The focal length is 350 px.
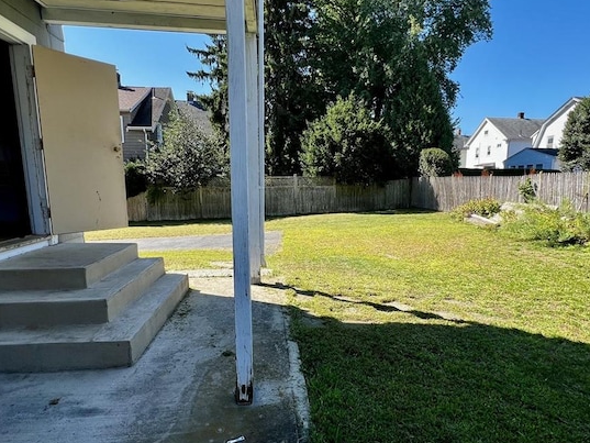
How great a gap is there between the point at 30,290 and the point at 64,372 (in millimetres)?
825

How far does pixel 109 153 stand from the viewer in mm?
4091

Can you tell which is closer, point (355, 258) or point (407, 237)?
point (355, 258)

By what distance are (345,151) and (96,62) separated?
1130cm

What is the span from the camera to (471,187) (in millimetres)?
11492

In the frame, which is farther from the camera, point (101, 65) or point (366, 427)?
point (101, 65)

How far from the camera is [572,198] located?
25.2 feet

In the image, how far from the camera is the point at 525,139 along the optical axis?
27420 millimetres

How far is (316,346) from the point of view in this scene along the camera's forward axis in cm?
259

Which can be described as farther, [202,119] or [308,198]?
[202,119]

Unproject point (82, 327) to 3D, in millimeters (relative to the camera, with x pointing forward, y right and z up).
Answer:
(2435, -1425, -714)

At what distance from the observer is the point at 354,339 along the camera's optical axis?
273cm

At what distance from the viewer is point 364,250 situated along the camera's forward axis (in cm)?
644

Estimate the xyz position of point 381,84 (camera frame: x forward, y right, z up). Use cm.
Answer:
(1722, 428, 671)

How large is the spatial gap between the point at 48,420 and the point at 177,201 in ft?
39.7

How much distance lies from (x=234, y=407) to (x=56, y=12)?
4380 mm

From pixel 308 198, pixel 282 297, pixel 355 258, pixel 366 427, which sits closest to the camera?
pixel 366 427

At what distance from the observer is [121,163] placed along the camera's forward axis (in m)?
4.22

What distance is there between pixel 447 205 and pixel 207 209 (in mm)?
9012

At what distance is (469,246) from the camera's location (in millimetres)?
6318

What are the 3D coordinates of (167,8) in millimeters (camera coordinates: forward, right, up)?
(3724, -1294, 2174)

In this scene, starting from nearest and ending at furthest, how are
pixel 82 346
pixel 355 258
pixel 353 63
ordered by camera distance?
1. pixel 82 346
2. pixel 355 258
3. pixel 353 63

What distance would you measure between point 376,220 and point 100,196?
8.36 meters
